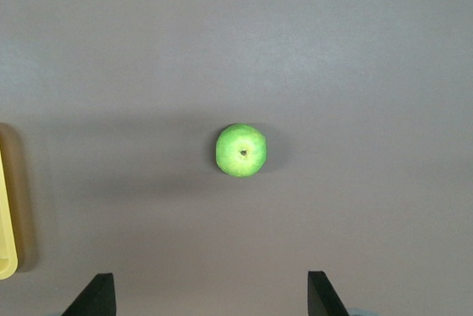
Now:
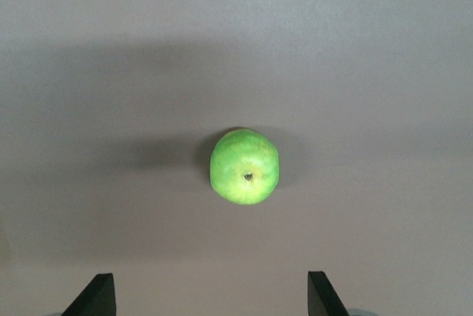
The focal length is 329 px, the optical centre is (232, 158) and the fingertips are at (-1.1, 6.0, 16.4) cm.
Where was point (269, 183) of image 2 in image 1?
[259, 157]
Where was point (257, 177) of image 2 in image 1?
[250, 152]
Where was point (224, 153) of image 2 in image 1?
[226, 136]
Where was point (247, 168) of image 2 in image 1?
[242, 145]
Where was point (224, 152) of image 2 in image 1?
[226, 135]
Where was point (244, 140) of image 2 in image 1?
[240, 127]
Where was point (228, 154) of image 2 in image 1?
[229, 136]
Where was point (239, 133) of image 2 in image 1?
[237, 125]
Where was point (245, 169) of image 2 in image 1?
[241, 146]
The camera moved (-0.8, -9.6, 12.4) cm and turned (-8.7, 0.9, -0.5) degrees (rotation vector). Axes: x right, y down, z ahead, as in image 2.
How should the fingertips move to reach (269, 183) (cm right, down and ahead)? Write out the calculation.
Same point in image 1: (259, 157)
Lens distortion: small
Without the rotation = (259, 157) rotated by (8.7, -0.9, 0.5) degrees = (254, 107)
Parallax in y = 107 - 183 = -76 px
Pixels from centre = 107 - 158 = -51 px
Depth = (focal length × move down - pixels from centre × move ahead) / parallax = (329 × (-9.6) - (-51) × 12.4) / (-76) = (-3158.4 - (-632.4)) / (-76) = -2526 / (-76) = 33.2 cm
Right of the camera = (x - centre x) × depth / focal length = (269 - 232) × 33.2 / 329 = 3.7 cm
Down from the camera = (y - centre y) × depth / focal length = (183 - 158) × 33.2 / 329 = 2.5 cm
Offset = (right, down, depth) - fingertips = (3.7, 2.5, 33.2) - (-1.1, 6.0, 16.4) = (4.8, -3.5, 16.8) cm
Between the fingers? no
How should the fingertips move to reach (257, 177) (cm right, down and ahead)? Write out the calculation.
Same point in image 1: (250, 152)
Lens distortion: small
Without the rotation = (250, 152) rotated by (8.7, -0.9, 0.5) degrees = (245, 102)
Parallax in y = 102 - 177 = -75 px
Pixels from centre = 102 - 158 = -56 px
Depth = (focal length × move down - pixels from centre × move ahead) / parallax = (329 × (-9.6) - (-56) × 12.4) / (-75) = (-3158.4 - (-694.4)) / (-75) = -2464 / (-75) = 32.9 cm
Right of the camera = (x - centre x) × depth / focal length = (257 - 232) × 32.9 / 329 = 2.5 cm
Down from the camera = (y - centre y) × depth / focal length = (177 - 158) × 32.9 / 329 = 1.9 cm
Offset = (right, down, depth) - fingertips = (2.5, 1.9, 32.9) - (-1.1, 6.0, 16.4) = (3.6, -4.1, 16.5) cm
Between the fingers? no
